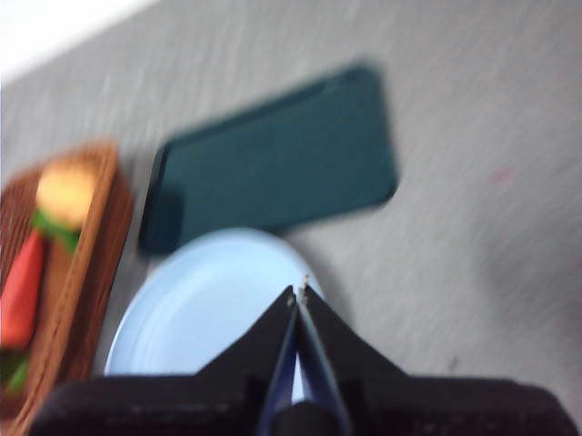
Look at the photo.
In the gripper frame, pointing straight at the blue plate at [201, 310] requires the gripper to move down.
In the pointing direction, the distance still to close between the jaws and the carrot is 28 centimetres.
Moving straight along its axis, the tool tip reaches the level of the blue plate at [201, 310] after 20 centimetres.
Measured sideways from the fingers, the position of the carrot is 30 centimetres left.
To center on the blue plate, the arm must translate left.
